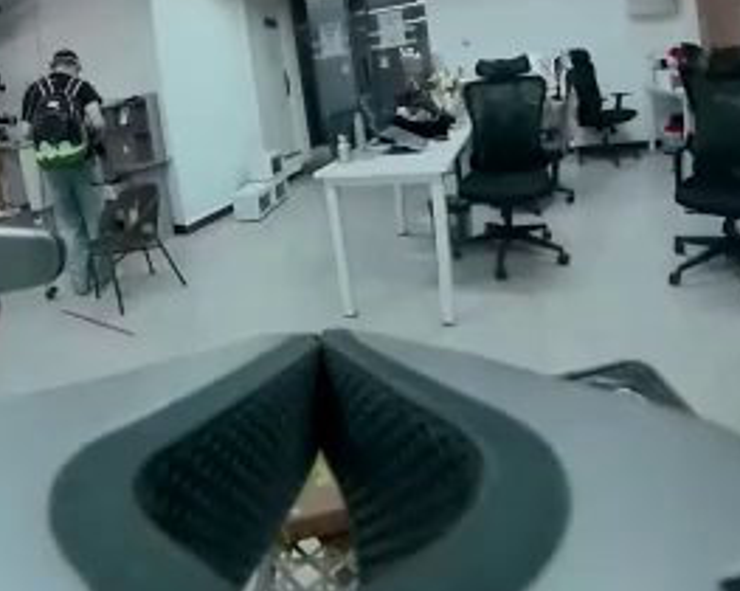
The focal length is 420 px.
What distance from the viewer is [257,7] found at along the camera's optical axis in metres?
3.897

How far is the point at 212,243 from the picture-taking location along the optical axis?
10.989 feet

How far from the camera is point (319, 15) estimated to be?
4491 millimetres

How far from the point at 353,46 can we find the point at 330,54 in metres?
0.330

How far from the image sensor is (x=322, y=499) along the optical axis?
511mm

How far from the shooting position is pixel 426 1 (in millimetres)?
4137

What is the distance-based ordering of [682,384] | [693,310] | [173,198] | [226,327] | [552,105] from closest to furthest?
[682,384] < [693,310] < [226,327] < [552,105] < [173,198]

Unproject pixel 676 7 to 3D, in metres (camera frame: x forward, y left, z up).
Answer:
(3.404, -3.500, 2.743)

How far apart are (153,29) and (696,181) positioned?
3.956 metres

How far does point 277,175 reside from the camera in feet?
13.487

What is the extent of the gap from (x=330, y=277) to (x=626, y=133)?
152.53 inches

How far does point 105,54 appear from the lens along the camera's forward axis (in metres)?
2.983

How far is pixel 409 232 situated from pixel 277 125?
2.503 meters

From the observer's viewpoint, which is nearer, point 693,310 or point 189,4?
point 693,310

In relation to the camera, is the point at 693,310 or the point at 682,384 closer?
the point at 682,384

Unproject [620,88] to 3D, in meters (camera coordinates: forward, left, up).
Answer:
(4.026, -2.864, 2.048)

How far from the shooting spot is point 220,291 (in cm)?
258.9

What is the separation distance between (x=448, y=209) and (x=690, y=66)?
6.465 ft

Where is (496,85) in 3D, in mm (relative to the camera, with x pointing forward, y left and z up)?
(2361, -819, 1230)

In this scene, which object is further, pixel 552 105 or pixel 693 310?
pixel 552 105

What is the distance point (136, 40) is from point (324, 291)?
2718 millimetres

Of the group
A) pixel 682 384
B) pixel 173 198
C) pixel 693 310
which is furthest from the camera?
pixel 173 198

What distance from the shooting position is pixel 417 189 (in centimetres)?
403.6
